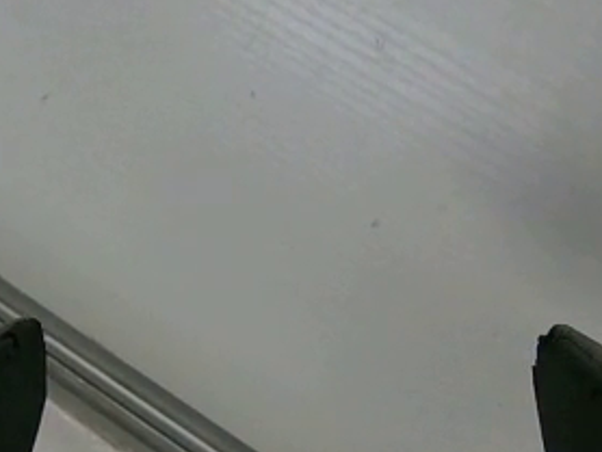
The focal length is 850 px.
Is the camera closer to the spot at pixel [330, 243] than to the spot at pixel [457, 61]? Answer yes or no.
No
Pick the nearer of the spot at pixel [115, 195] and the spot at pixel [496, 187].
spot at pixel [496, 187]
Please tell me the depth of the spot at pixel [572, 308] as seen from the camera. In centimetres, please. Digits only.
26.1
